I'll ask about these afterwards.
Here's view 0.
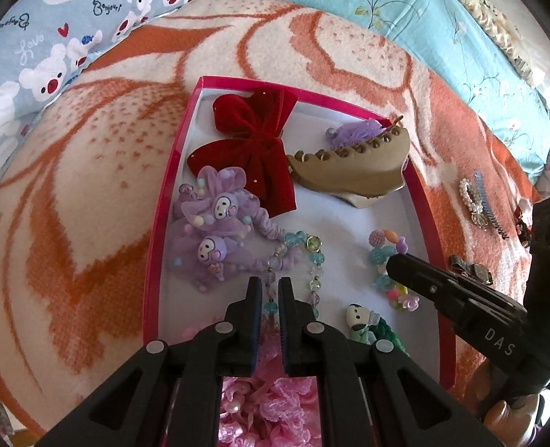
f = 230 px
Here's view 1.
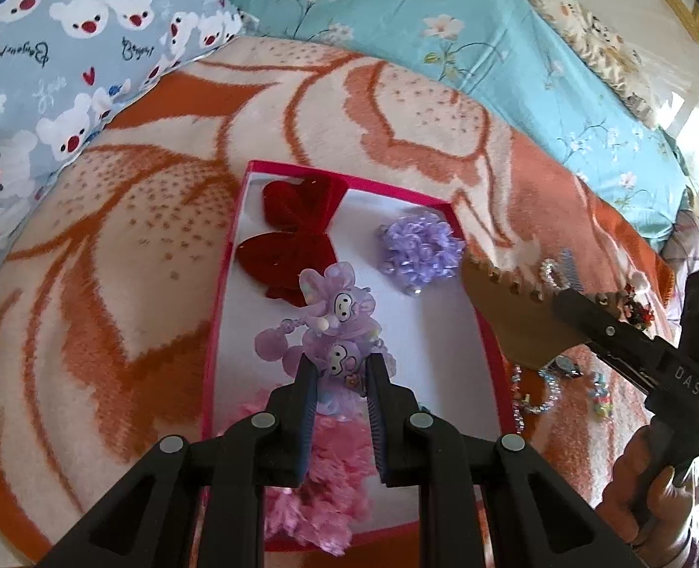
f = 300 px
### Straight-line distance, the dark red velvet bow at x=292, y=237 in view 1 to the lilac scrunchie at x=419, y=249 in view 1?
Looks like 10.7 centimetres.

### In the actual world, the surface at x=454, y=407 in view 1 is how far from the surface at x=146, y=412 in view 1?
The distance is about 21.4 centimetres.

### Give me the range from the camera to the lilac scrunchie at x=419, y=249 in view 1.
Depth: 25.3 centimetres.

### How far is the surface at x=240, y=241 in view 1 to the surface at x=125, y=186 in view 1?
My estimate is 13.6 centimetres.

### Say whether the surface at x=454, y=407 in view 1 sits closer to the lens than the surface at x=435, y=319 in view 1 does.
yep

